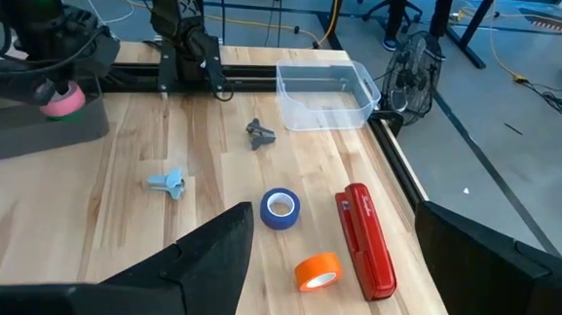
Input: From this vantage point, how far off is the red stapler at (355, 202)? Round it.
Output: Around 0.49 m.
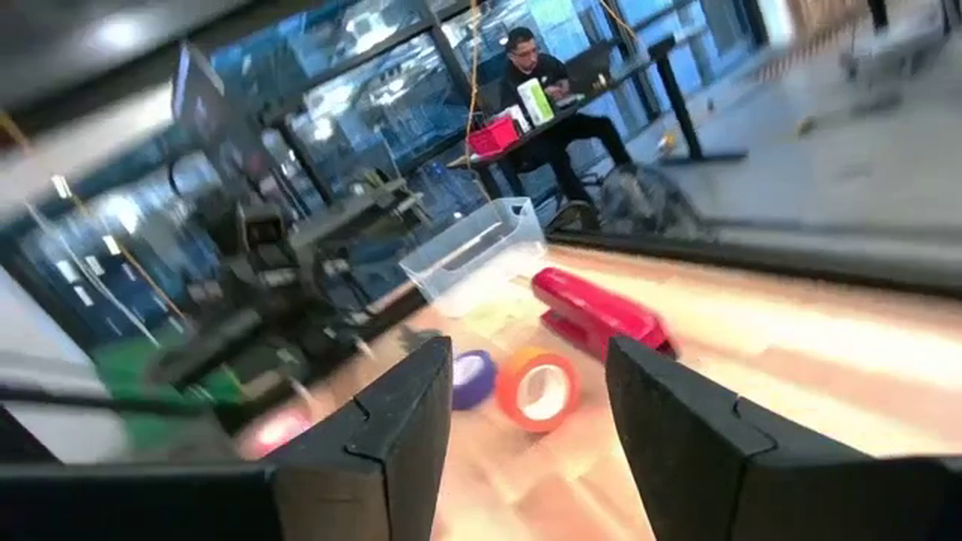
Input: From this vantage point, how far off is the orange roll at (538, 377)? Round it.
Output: Around 0.37 m.
